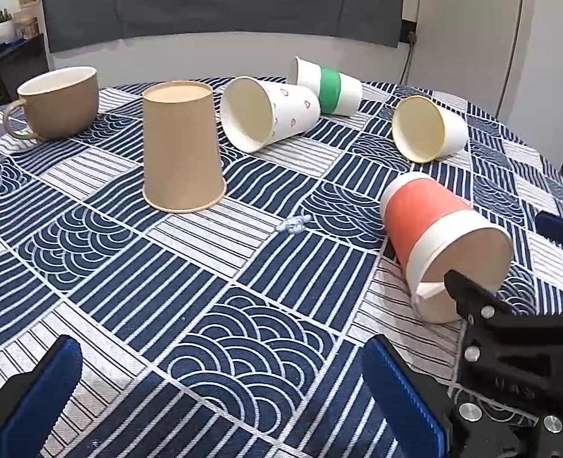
farther object (the spot at (32, 111) | the spot at (255, 341))	the spot at (32, 111)
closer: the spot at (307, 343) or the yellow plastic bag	not in frame
can see the brown paper cup	yes
